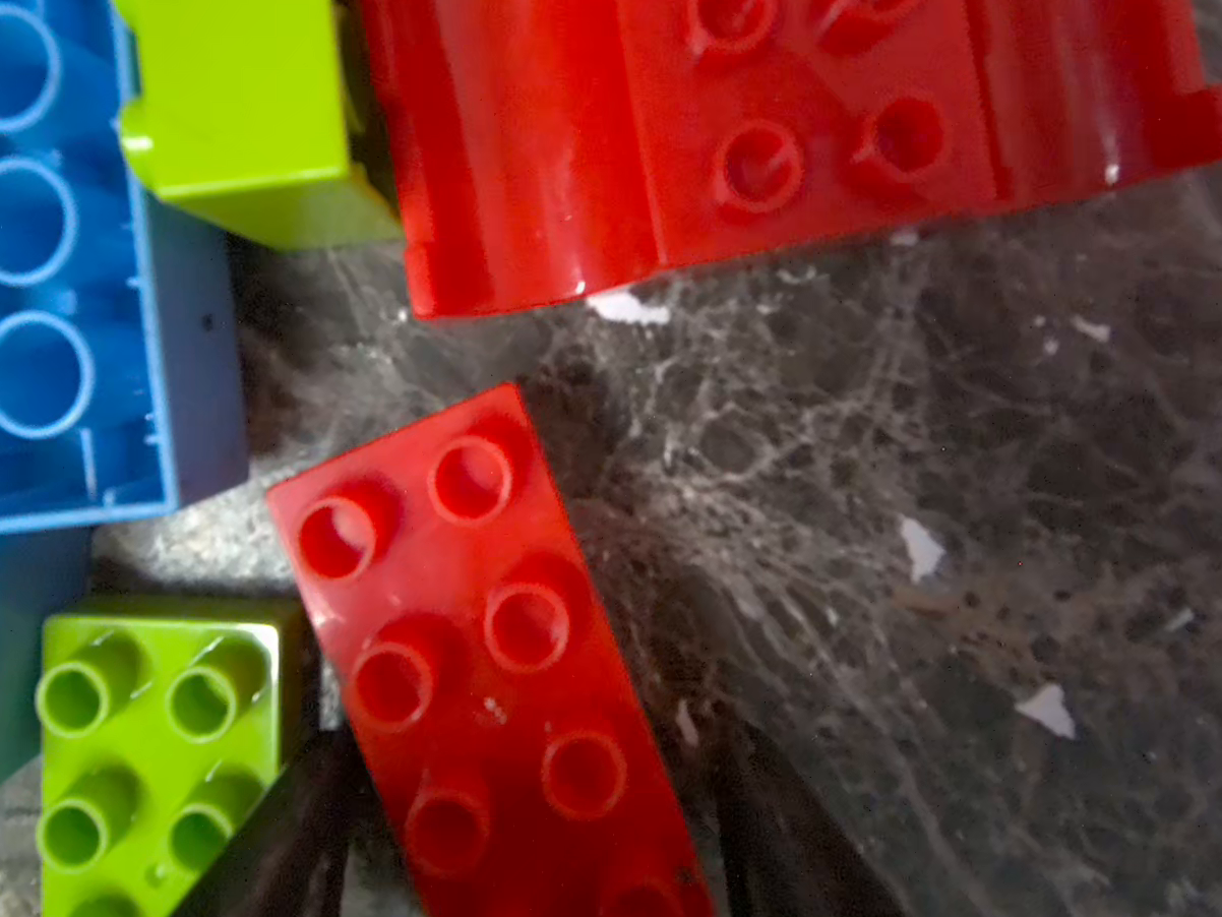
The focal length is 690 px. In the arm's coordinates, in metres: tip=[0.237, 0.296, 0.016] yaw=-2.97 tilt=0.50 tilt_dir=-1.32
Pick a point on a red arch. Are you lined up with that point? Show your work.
Red arch: pixel (614, 147)
Spot straight below the gripper: (521, 765)
Gap right in the image ≈ 0.012 m
Gap up in the image ≈ 0.076 m
Image right, in the arm's axes = (cos(yaw), sin(yaw)) = (cos(-2.97), sin(-2.97)) = (-0.985, -0.171)
Image up, in the arm's axes = (-sin(yaw), cos(yaw)) = (0.171, -0.985)
Move = gap right * image right + gap up * image up = 0.012 * (-0.985, -0.171) + 0.076 * (0.171, -0.985) = (0.001, -0.077) m
Goal = tip + move = (0.237, 0.296) + (0.001, -0.077) = (0.238, 0.219) m
Length of the move = sqrt(0.001^2 + (-0.077)^2) = 0.077 m
Lined up (within 0.02 m)? 0.077 >= 0.02, so no
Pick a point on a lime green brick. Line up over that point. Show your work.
Lime green brick: pixel (174, 681)
Spot straight below the gripper: (521, 765)
Gap right in the image ≈ -0.043 m
Gap up in the image ≈ 0.014 m
Image right, in the arm's axes = (cos(yaw), sin(yaw)) = (cos(-2.97), sin(-2.97)) = (-0.985, -0.171)
Image up, in the arm's axes = (-sin(yaw), cos(yaw)) = (0.171, -0.985)
Move = gap right * image right + gap up * image up = -0.043 * (-0.985, -0.171) + 0.014 * (0.171, -0.985) = (0.045, -0.006) m
Goal = tip + move = (0.237, 0.296) + (0.045, -0.006) = (0.282, 0.290) m
Length of the move = sqrt(0.045^2 + (-0.006)^2) = 0.045 m
Lined up already (within 0.02 m)? 0.045 >= 0.02, so no
